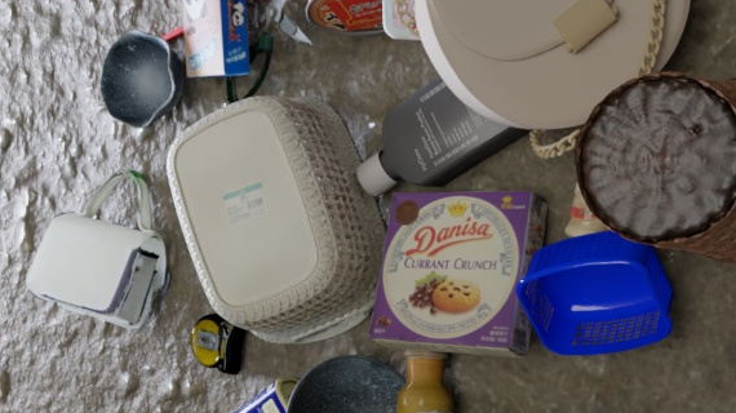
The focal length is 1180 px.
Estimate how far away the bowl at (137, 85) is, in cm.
132.6
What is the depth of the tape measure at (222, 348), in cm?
127.6
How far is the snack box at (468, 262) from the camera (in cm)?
108.1
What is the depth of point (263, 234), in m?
1.10
